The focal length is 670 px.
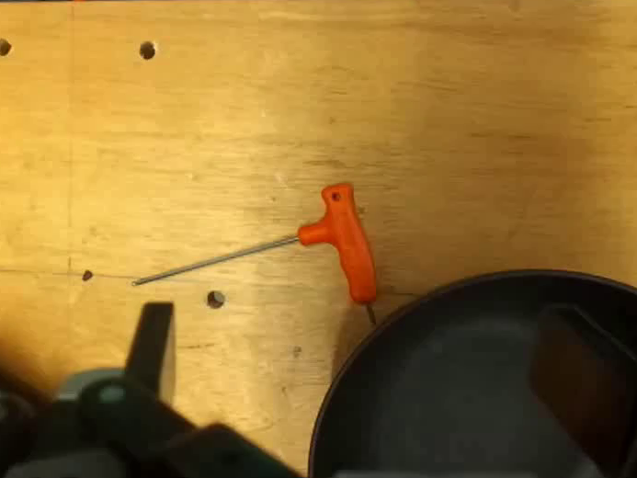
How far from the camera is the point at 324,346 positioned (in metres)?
0.341

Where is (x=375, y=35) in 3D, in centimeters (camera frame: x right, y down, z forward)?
(2.7, -9.8, 33.1)

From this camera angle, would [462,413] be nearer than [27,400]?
No

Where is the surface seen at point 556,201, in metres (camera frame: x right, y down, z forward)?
(0.109, -0.017, 0.331)

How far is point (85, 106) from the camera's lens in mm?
339

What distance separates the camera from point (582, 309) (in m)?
0.296

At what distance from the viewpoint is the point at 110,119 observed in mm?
339

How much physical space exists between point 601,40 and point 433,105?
0.078 metres

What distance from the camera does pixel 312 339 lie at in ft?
1.120

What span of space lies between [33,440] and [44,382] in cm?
27.4

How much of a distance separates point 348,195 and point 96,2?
6.46 inches

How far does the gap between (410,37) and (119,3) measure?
0.147 metres

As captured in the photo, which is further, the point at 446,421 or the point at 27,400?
the point at 446,421

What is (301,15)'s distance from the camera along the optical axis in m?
0.333

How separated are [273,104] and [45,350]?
179 millimetres

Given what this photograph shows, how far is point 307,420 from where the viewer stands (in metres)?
0.344

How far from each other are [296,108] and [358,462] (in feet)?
0.565

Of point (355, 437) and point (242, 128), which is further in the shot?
point (242, 128)

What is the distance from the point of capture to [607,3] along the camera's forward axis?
324 millimetres

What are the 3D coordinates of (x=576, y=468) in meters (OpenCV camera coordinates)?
(0.120, 0.108, 0.338)

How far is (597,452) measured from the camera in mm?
142
